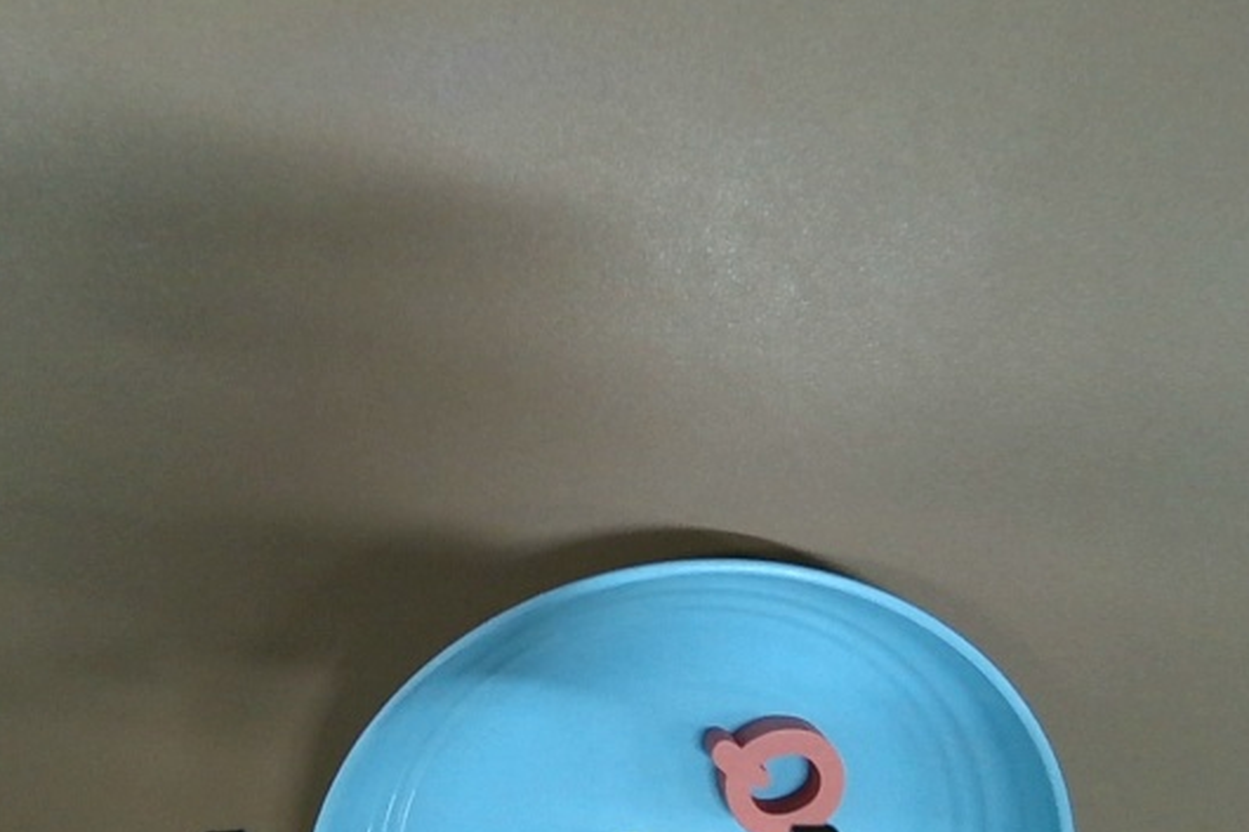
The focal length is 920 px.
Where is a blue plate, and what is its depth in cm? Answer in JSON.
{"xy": [543, 741], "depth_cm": 23.7}
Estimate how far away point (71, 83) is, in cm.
19.3
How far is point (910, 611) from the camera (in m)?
0.210
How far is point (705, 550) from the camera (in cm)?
23.0
